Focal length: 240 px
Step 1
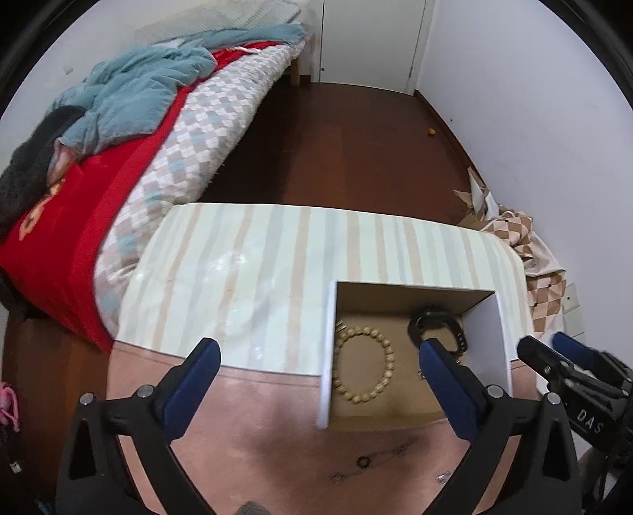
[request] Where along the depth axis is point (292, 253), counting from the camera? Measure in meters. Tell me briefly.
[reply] Its depth is about 0.296 m.
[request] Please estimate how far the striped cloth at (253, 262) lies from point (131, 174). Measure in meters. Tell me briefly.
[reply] They're about 0.290 m apart.
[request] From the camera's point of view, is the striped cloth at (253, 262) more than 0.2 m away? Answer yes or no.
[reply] Yes.
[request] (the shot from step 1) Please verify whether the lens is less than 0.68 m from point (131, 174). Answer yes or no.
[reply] Yes.
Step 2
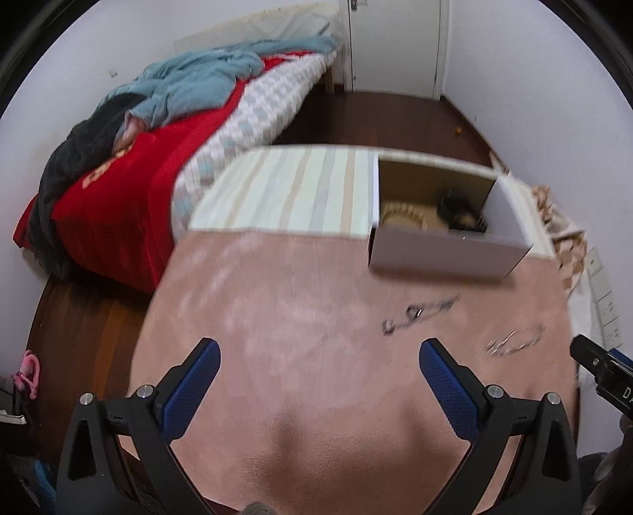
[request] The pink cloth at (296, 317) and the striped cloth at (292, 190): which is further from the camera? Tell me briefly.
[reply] The striped cloth is further away.
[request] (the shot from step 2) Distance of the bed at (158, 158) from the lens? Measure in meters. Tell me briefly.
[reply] About 0.360 m.
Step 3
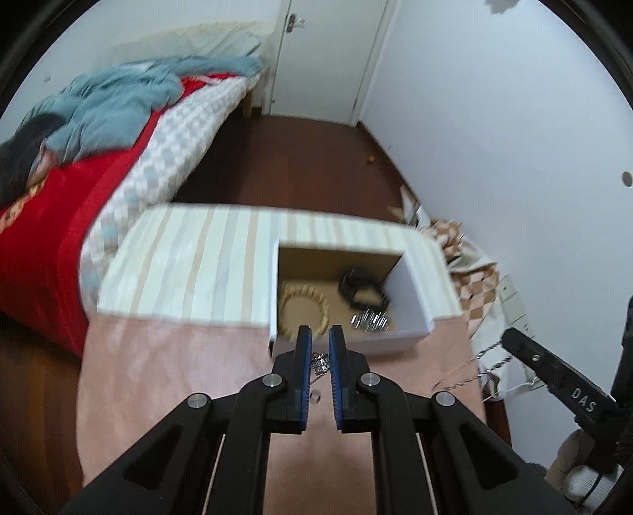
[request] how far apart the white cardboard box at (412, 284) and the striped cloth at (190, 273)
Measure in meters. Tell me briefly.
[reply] They're about 0.304 m apart.
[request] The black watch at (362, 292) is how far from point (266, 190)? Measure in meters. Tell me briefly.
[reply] I get 0.996 m.
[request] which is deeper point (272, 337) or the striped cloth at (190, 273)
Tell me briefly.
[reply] The striped cloth at (190, 273), I'd say.
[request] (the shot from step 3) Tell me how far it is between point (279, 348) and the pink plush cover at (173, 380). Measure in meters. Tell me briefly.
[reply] ~0.136 m
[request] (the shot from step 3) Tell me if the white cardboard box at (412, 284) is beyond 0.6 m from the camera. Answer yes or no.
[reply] No.
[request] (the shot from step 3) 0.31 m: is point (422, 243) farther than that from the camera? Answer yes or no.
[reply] Yes.
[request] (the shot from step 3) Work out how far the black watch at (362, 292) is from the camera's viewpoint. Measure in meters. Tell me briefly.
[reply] 0.353 m or so.
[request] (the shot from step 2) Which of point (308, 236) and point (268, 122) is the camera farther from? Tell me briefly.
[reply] Looks like point (268, 122).
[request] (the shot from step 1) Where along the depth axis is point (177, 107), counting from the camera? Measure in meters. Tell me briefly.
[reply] Depth: 0.422 m.
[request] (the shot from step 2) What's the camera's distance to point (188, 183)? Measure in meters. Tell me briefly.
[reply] Depth: 0.355 m.
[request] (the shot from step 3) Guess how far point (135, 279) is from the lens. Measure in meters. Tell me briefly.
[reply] Depth: 0.280 m.
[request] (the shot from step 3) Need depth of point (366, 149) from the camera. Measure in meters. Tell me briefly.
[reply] I'd estimate 1.816 m.
